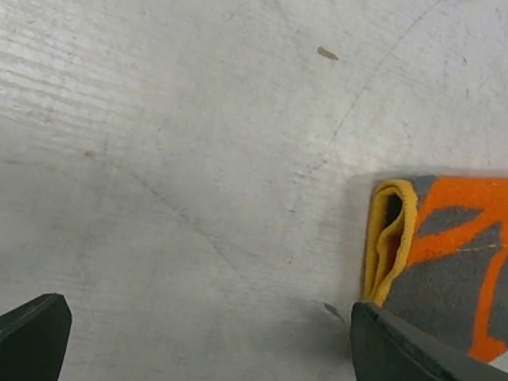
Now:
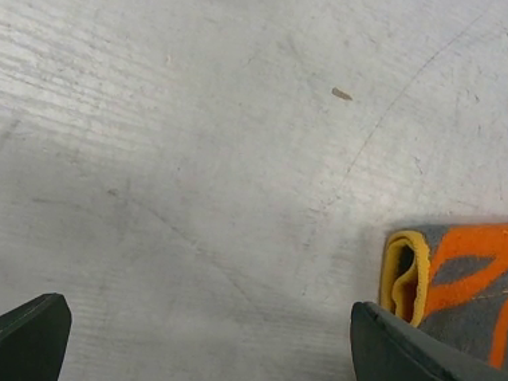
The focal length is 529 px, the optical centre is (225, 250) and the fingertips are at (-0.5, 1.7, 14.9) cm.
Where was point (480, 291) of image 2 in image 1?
[466, 244]
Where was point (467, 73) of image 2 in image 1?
[455, 34]
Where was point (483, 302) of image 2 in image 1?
[468, 255]
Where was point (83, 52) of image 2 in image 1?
[55, 3]
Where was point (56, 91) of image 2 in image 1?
[27, 45]
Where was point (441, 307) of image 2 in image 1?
[426, 258]
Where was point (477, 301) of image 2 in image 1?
[462, 253]
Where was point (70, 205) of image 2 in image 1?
[43, 167]
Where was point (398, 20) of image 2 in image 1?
out of view
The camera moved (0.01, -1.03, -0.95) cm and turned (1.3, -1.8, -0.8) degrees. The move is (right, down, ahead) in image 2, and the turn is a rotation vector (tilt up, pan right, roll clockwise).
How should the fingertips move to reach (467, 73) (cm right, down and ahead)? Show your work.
Same point in image 1: (455, 34)
Lens distortion: small
Without the rotation = (455, 34) rotated by (-1.3, 1.8, 0.8) degrees = (476, 48)
Shift in y = 48 - 73 = -25 px
Pixels from centre = 48 - 250 = -202 px
Depth = (focal length * move down - pixels from centre * move ahead) / shift = (529 * (-1.03) - (-202) * (-0.95)) / (-25) = (-544.87 - 191.9) / (-25) = -736.77 / (-25) = 29.5 cm
Right of the camera: about 13.7 cm
Down from the camera: about -10.0 cm
From the fingertips = (right, down, depth) - fingertips = (13.7, -10.0, 29.5) - (-0.5, 1.7, 14.9) = (14.2, -11.7, 14.6) cm
Between the fingers? no
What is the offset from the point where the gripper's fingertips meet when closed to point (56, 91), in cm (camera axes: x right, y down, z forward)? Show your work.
Same point in image 1: (27, 45)
Lens distortion: small
Without the rotation = (27, 45) rotated by (-1.3, 1.8, 0.8) degrees = (50, 58)
Shift in y = 58 - 91 = -33 px
Pixels from centre = 58 - 250 = -192 px
Depth = (focal length * move down - pixels from centre * move ahead) / shift = (529 * (-1.03) - (-192) * (-0.95)) / (-33) = (-544.87 - 182.4) / (-33) = -727.27 / (-33) = 22.0 cm
Right of the camera = (x - centre x) * depth / focal length = (56 - 225) * 22.0 / 529 = -7.0 cm
Down from the camera = (y - centre y) * depth / focal length = (91 - 250) * 22.0 / 529 = -6.6 cm
From the fingertips = (right, down, depth) - fingertips = (-7.0, -6.6, 22.0) - (-0.5, 1.7, 14.9) = (-6.5, -8.3, 7.1) cm
Between the fingers? no
